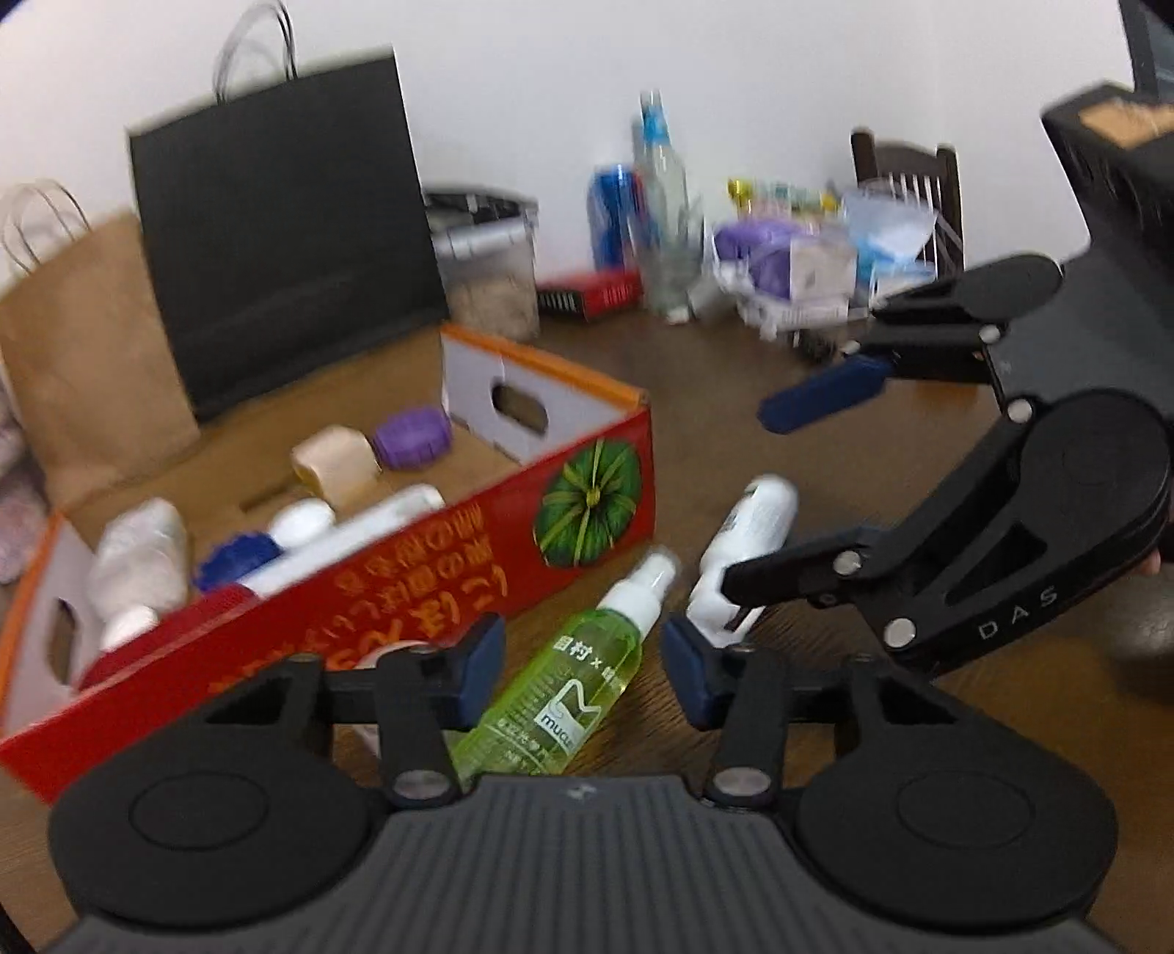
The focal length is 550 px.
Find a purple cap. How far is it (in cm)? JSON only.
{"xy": [417, 435], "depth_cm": 35.5}
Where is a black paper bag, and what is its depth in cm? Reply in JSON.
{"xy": [287, 240], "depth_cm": 38.0}
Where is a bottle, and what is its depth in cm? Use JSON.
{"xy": [569, 687], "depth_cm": 16.6}
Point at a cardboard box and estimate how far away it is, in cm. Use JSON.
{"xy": [467, 561], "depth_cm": 20.3}
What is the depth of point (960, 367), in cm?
14.6
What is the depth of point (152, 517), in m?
0.274
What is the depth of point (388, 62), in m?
0.349
